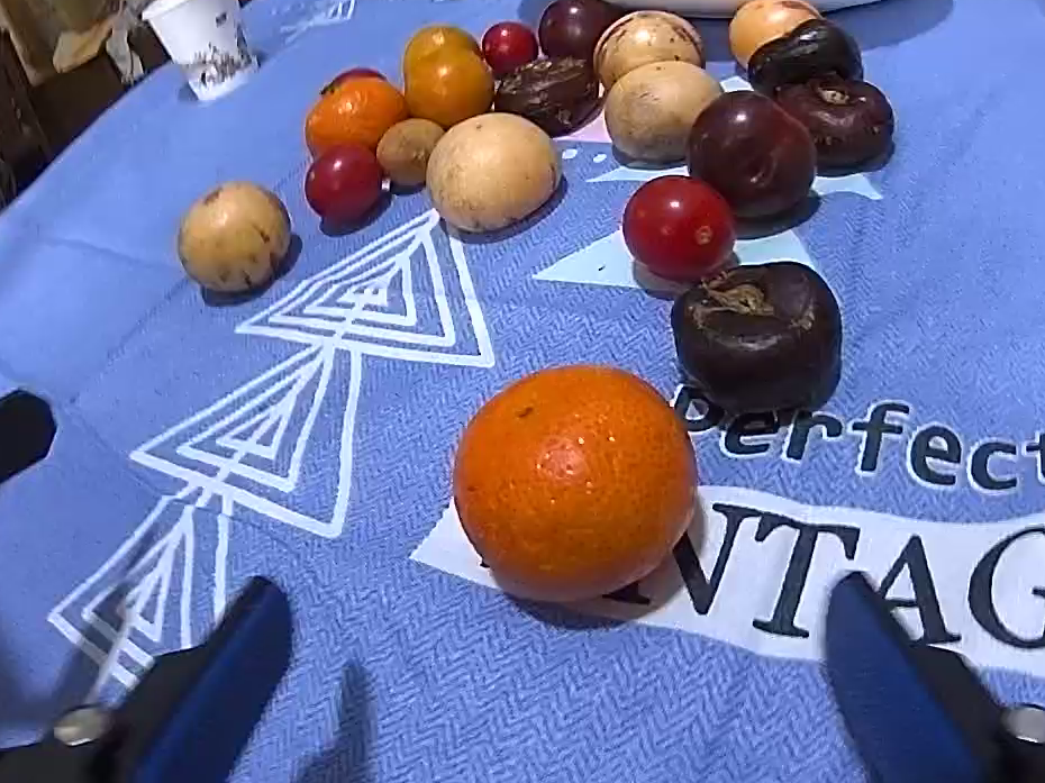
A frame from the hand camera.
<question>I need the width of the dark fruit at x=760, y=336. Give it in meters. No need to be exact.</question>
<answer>about 0.04 meters</answer>
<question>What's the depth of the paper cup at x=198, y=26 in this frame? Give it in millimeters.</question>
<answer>about 382 millimeters</answer>
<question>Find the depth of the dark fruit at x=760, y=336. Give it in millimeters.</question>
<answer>about 146 millimeters</answer>
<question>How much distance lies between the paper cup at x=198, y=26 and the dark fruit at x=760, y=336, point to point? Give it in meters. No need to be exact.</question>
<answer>about 0.45 meters</answer>
